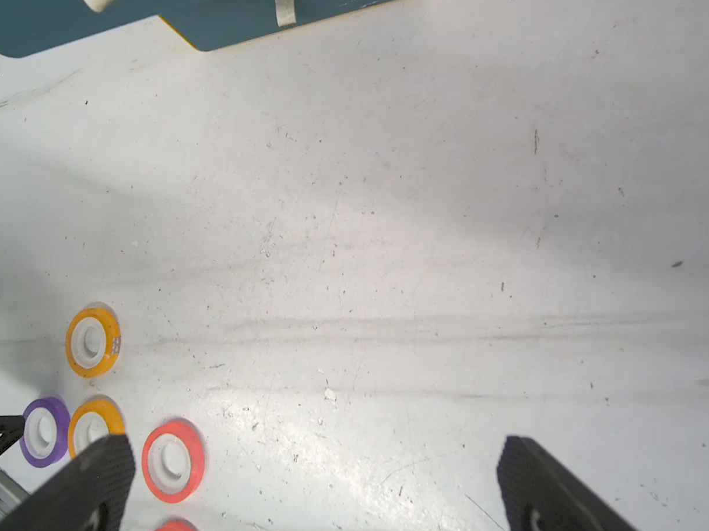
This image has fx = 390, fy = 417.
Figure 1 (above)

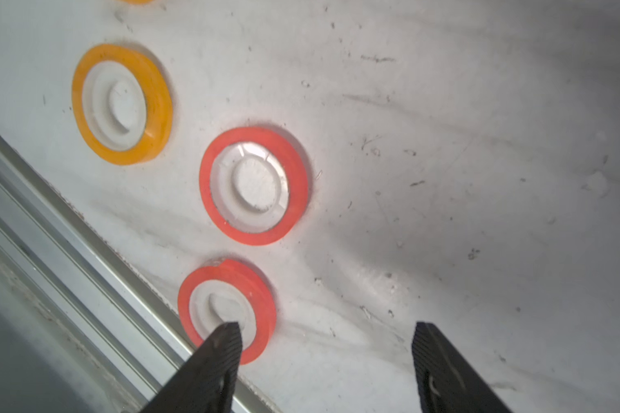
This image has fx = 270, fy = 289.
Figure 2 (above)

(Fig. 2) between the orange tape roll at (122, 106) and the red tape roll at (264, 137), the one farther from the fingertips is the orange tape roll.
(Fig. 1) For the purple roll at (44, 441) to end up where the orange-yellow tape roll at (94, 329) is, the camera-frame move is 4.7 centimetres right, 9.3 centimetres up and 0.4 centimetres back.
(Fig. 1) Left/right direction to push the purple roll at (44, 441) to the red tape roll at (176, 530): right.
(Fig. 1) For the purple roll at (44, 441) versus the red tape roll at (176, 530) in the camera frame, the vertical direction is up.
